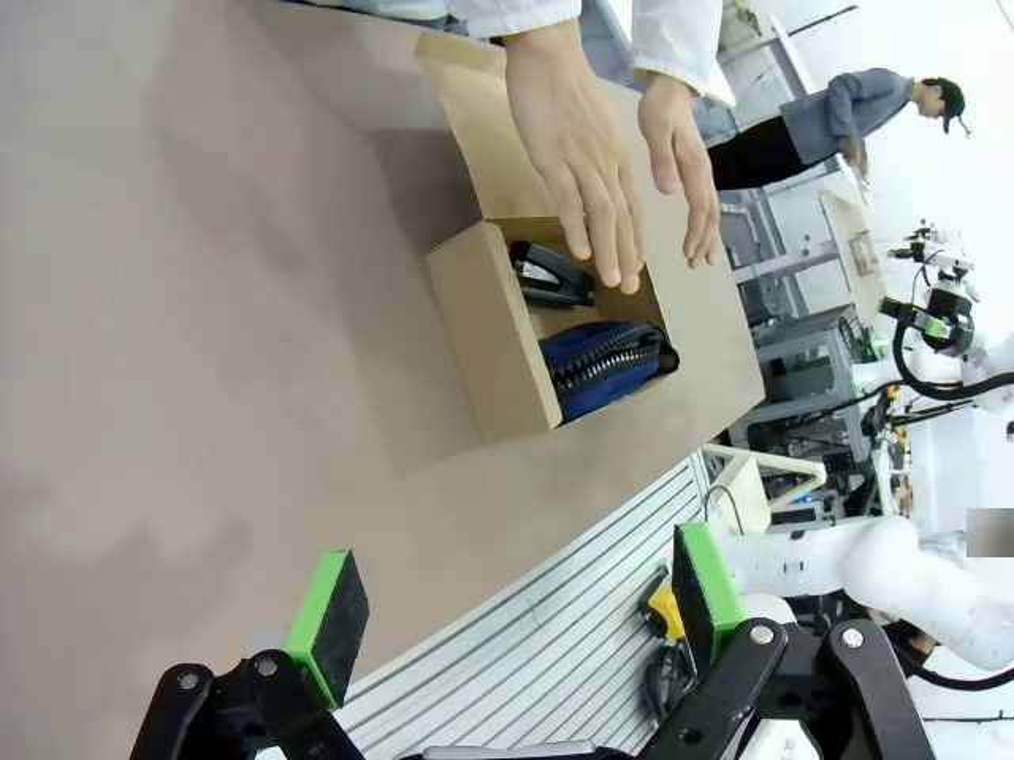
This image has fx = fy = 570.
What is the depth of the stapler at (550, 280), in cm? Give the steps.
Real size ≈ 5.7 cm
Edges: (548, 305), (553, 252)
Apparent size = √((553 - 548)² + (305 - 252)²) = 53 px
Distance from the camera = focal length · real size / apparent size = 570 · 5.7 / 53 = 61.3 cm
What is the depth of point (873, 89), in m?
1.82
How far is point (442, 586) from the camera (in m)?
0.45
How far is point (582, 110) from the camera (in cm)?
37.7
